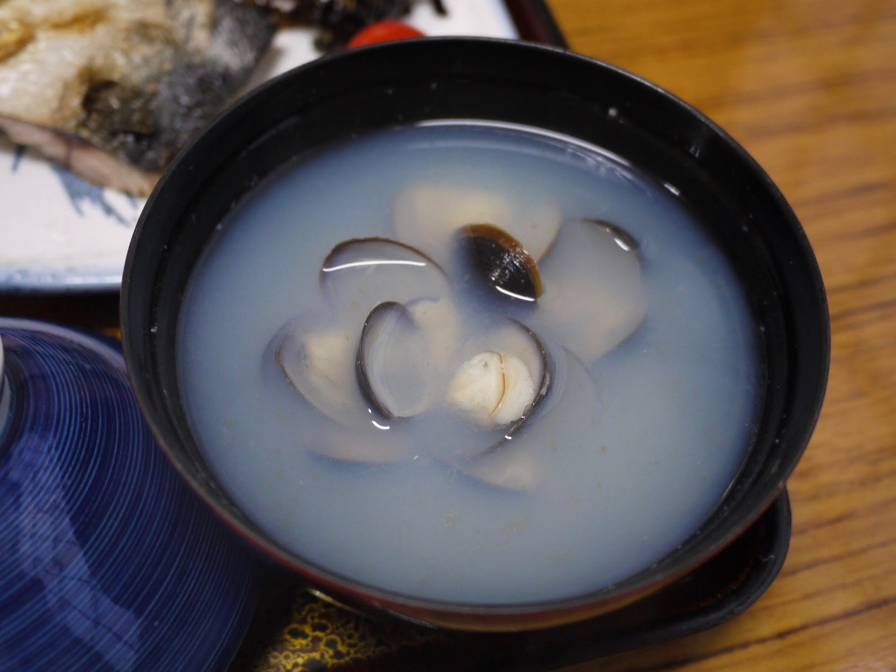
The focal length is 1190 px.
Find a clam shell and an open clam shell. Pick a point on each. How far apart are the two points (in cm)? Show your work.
Clam shell: pixel (593, 286), depth ≈ 20.9 cm
Open clam shell: pixel (466, 207), depth ≈ 21.8 cm
Difference across the image ≈ 2.7 cm
Depth difference = 21.8 - 20.9 = 0.9 cm
Total distance = √(difference across the image² + depth difference²) = √(2.7² + 0.9²) = 2.8 cm
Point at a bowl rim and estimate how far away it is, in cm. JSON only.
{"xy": [432, 607], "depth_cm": 15.7}
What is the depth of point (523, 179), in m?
0.223
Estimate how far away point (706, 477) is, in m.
0.191
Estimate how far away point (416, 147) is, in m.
0.225
